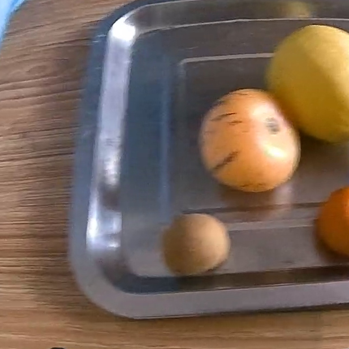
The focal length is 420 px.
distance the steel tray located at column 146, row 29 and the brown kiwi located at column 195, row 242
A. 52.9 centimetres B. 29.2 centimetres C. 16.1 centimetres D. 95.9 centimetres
C.
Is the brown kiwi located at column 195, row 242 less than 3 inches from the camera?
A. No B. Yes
A.
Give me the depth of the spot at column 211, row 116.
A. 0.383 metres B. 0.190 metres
B.
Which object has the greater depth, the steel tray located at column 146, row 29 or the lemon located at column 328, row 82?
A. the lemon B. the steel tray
B.
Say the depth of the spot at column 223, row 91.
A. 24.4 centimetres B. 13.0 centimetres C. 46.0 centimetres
A.
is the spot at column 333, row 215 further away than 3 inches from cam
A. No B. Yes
B.
